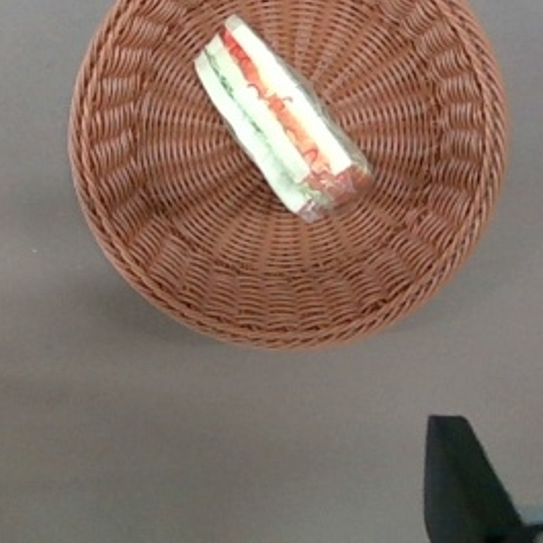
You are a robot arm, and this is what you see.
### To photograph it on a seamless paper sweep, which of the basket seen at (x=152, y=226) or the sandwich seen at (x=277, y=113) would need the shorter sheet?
the sandwich

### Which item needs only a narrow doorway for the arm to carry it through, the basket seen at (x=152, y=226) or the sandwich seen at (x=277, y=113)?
the sandwich

